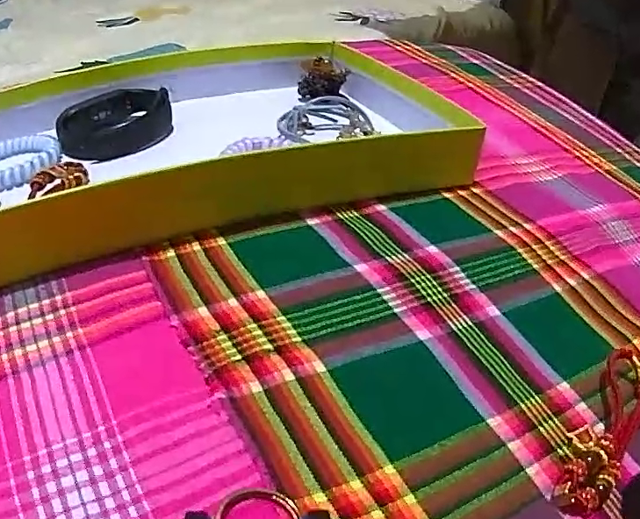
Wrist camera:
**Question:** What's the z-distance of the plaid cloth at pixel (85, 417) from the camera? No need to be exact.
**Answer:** roughly 0.14 metres

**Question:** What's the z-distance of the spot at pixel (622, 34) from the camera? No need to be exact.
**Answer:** roughly 1.08 metres

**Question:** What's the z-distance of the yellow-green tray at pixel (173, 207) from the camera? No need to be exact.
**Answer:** roughly 0.20 metres

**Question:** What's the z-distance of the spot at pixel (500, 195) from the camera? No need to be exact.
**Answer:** roughly 0.27 metres

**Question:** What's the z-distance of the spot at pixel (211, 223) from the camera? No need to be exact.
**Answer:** roughly 0.21 metres

